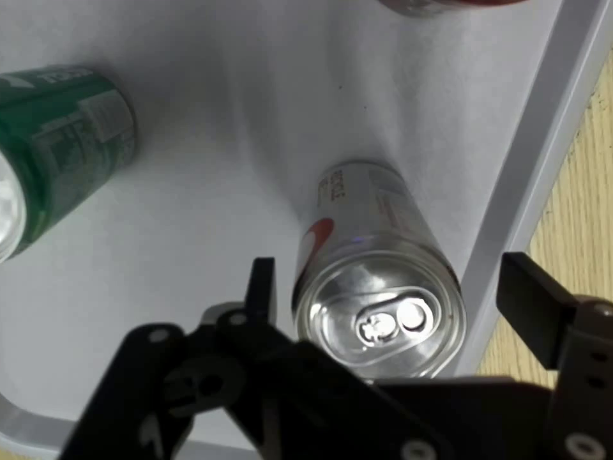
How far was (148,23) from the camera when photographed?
0.693 ft

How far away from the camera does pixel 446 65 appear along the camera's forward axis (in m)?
0.216

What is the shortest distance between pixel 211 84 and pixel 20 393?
232 mm

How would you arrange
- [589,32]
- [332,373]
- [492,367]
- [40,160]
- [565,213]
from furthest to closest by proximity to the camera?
[492,367], [565,213], [589,32], [40,160], [332,373]

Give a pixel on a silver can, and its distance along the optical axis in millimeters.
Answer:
(380, 275), 144 millimeters

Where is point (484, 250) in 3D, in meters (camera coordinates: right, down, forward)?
(0.094, 0.011, 0.248)

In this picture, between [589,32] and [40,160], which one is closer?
[40,160]

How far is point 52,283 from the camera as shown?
265 mm

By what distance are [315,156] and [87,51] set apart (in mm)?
118

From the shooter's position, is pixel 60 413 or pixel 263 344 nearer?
pixel 263 344

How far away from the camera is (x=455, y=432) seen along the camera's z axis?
8.1cm

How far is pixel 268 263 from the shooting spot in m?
0.149

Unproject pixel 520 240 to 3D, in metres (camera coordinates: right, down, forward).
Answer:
(0.107, 0.005, 0.235)

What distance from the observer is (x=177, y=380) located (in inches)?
3.98

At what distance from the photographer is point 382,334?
150 millimetres

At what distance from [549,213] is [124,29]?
9.03 inches

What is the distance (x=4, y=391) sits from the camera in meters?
0.295

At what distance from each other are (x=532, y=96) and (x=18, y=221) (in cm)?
21.8
